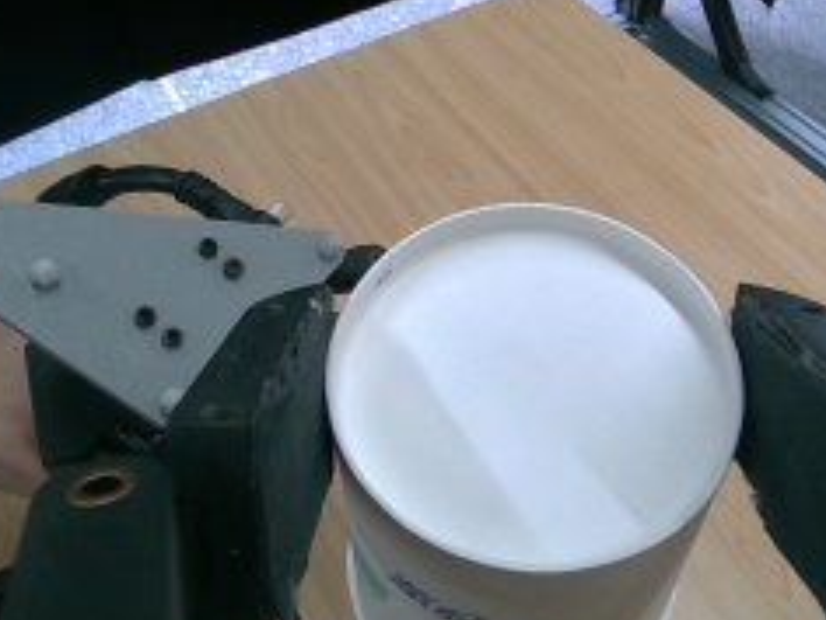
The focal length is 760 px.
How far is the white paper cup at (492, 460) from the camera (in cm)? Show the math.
Actual size ≈ 4.3 cm
Opposite edges: (344, 460), (729, 460)
Size in pixels = 729 - 344 = 385 px
Distance = focal length * actual size / size in pixels = 760 * 4.3 / 385 = 8.5 cm
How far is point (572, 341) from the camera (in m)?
0.10
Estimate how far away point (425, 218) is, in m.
0.48
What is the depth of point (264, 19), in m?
1.39
